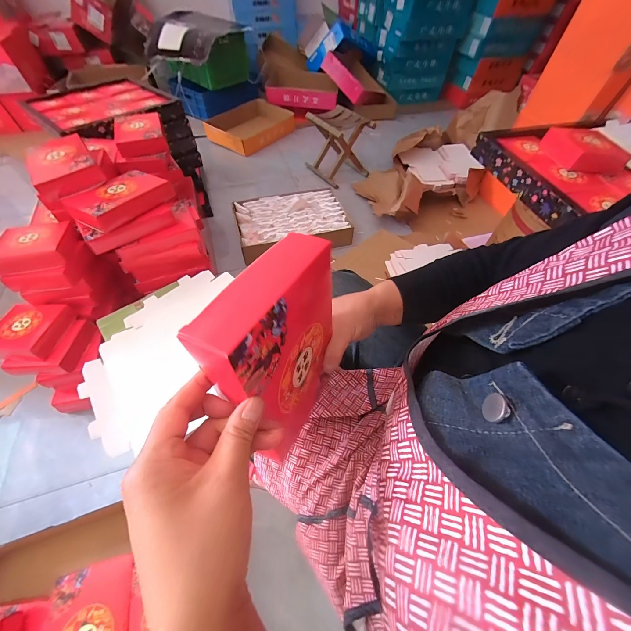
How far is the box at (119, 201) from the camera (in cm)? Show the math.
Edge pixels: (72, 219), (168, 180)
Physical size ≈ 24.9 cm
Size in the image = √((168 - 72)² + (219 - 180)²) = 104 px
Focal length ≈ 270 px
Distance from the camera = focal length × physical size / size in the image = 270 × 24.9 / 104 = 64.6 cm
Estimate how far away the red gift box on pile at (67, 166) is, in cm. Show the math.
Edge pixels: (31, 182), (101, 156)
Physical size ≈ 17.7 cm
Size in the image = √((101 - 31)² + (182 - 156)²) = 75 px
Distance from the camera = focal length × physical size / size in the image = 270 × 17.7 / 75 = 63.7 cm
